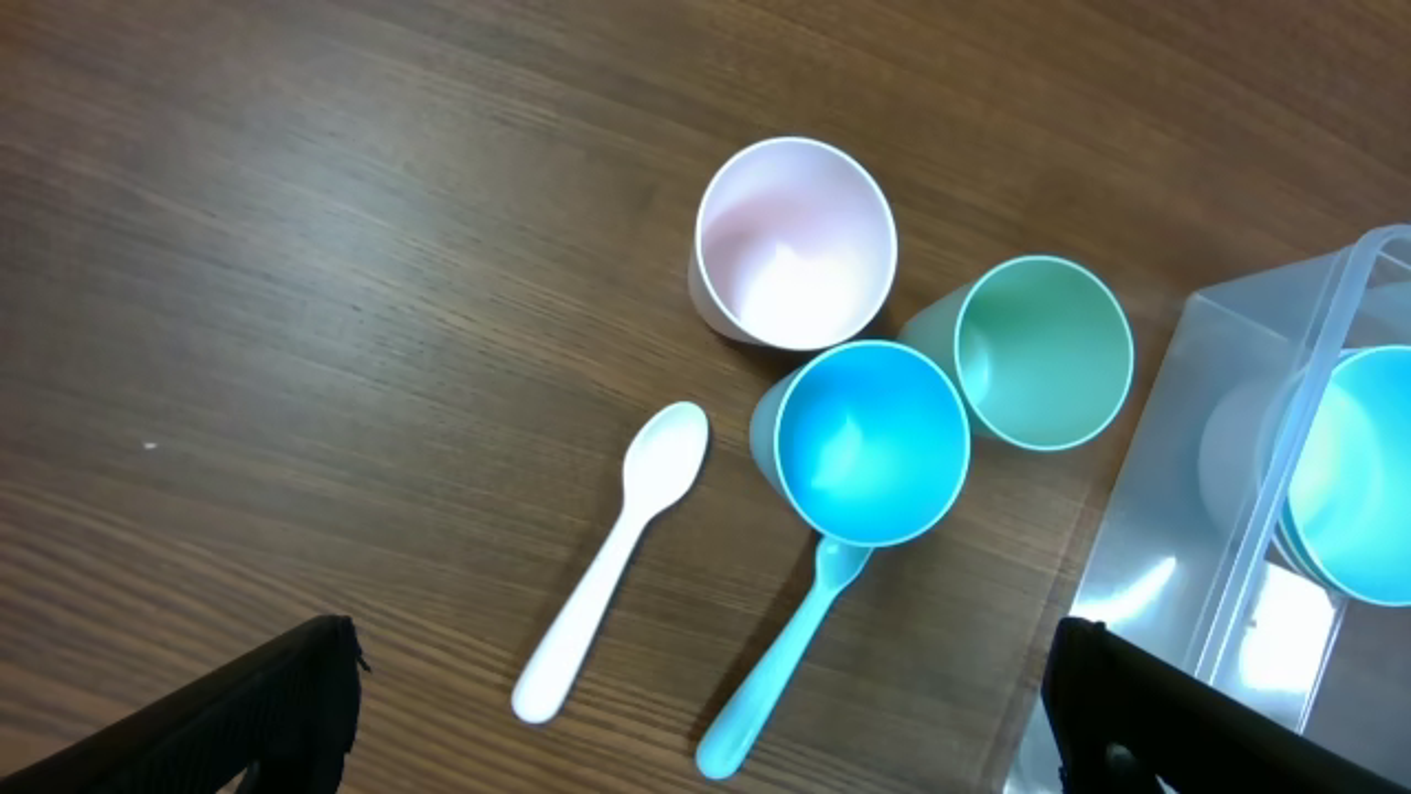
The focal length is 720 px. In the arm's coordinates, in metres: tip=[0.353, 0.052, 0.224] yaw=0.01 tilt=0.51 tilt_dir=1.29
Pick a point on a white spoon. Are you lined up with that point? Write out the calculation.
White spoon: at (669, 444)
Spot straight below the gripper: (622, 490)
Gap right in the picture: about 0.020 m
Gap up in the picture: about 0.021 m
Picture right, in the arm's axes = (cos(yaw), sin(yaw)) = (cos(0.01), sin(0.01)) = (1.000, 0.010)
Picture up, in the arm's axes = (-sin(yaw), cos(yaw)) = (-0.010, 1.000)
Move = gap right * picture right + gap up * picture up = 0.020 * (1.000, 0.010) + 0.021 * (-0.010, 1.000) = (0.020, 0.021) m
New position = tip + move = (0.353, 0.052) + (0.020, 0.021) = (0.373, 0.073) m
Distance to move = sqrt(0.020^2 + 0.021^2) = 0.029 m
Lined up (within 0.02 m)? 0.029 >= 0.02, so no
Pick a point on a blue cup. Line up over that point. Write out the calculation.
Blue cup: at (860, 426)
Spot straight below the gripper: (622, 490)
Gap right in the picture: about 0.109 m
Gap up in the picture: about 0.029 m
Picture right, in the arm's axes = (cos(yaw), sin(yaw)) = (cos(0.01), sin(0.01)) = (1.000, 0.010)
Picture up, in the arm's axes = (-sin(yaw), cos(yaw)) = (-0.010, 1.000)
Move = gap right * picture right + gap up * picture up = 0.109 * (1.000, 0.010) + 0.029 * (-0.010, 1.000) = (0.109, 0.030) m
New position = tip + move = (0.353, 0.052) + (0.109, 0.030) = (0.462, 0.082) m
Distance to move = sqrt(0.109^2 + 0.030^2) = 0.113 m
Already lined up (within 0.02 m)? 0.113 >= 0.02, so no
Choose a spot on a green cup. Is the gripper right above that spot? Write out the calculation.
Green cup: at (1026, 334)
Spot straight below the gripper: (622, 490)
Gap right in the picture: about 0.184 m
Gap up in the picture: about 0.073 m
Picture right, in the arm's axes = (cos(yaw), sin(yaw)) = (cos(0.01), sin(0.01)) = (1.000, 0.010)
Picture up, in the arm's axes = (-sin(yaw), cos(yaw)) = (-0.010, 1.000)
Move = gap right * picture right + gap up * picture up = 0.184 * (1.000, 0.010) + 0.073 * (-0.010, 1.000) = (0.183, 0.075) m
New position = tip + move = (0.353, 0.052) + (0.183, 0.075) = (0.536, 0.127) m
Distance to move = sqrt(0.183^2 + 0.075^2) = 0.198 m
Lined up (within 0.02 m)? 0.198 >= 0.02, so no
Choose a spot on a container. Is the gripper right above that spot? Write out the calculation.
Container: at (1193, 587)
Spot straight below the gripper: (622, 490)
Gap right in the picture: about 0.232 m
Gap up in the picture: about -0.035 m
Picture right, in the arm's axes = (cos(yaw), sin(yaw)) = (cos(0.01), sin(0.01)) = (1.000, 0.010)
Picture up, in the arm's axes = (-sin(yaw), cos(yaw)) = (-0.010, 1.000)
Move = gap right * picture right + gap up * picture up = 0.232 * (1.000, 0.010) + (-0.035) * (-0.010, 1.000) = (0.232, -0.033) m
New position = tip + move = (0.353, 0.052) + (0.232, -0.033) = (0.585, 0.019) m
Distance to move = sqrt(0.232^2 + (-0.033)^2) = 0.234 m
Lined up (within 0.02 m)? 0.234 >= 0.02, so no
